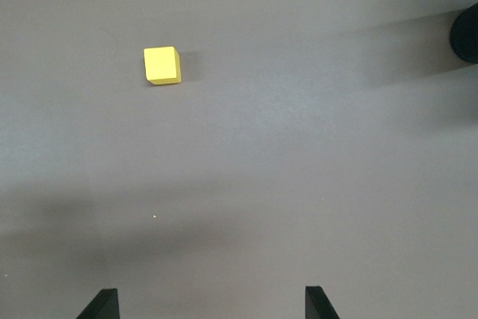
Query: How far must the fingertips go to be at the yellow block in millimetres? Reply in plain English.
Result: I'd put it at 433 mm.
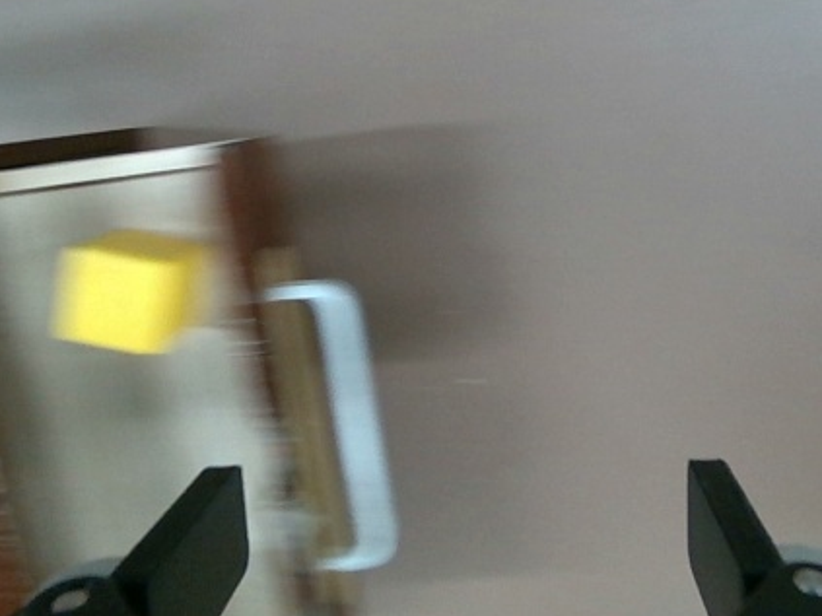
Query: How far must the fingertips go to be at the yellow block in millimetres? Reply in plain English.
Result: I'd put it at 291 mm.
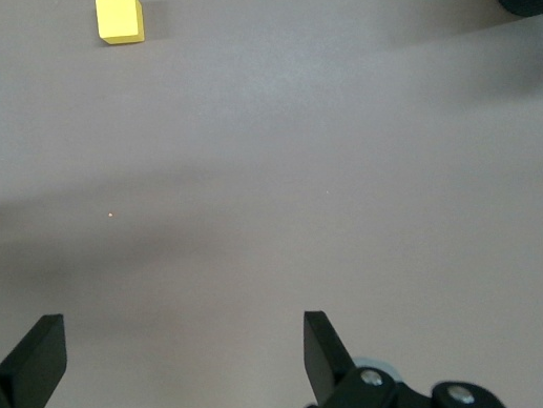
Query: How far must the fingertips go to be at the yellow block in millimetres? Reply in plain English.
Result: I'd put it at 433 mm.
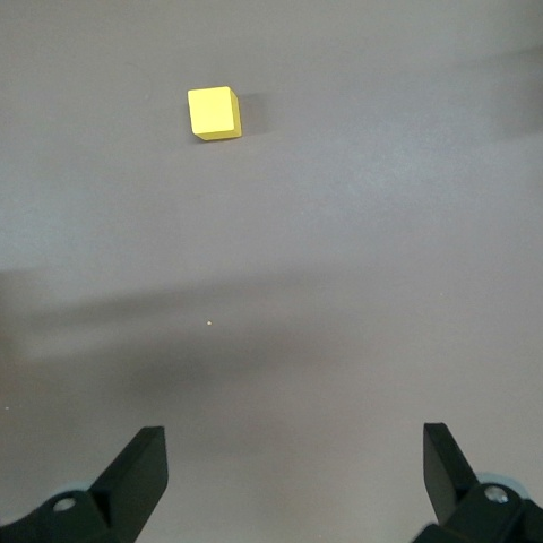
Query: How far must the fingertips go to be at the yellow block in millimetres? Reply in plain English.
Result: I'd put it at 435 mm.
